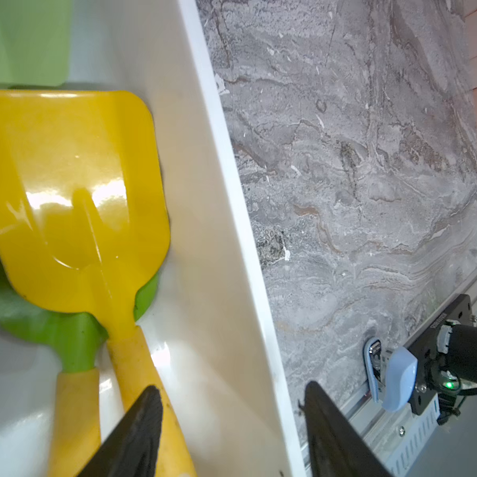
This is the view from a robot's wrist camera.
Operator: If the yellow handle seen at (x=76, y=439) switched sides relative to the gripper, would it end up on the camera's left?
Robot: no
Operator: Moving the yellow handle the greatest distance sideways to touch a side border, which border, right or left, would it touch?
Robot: right
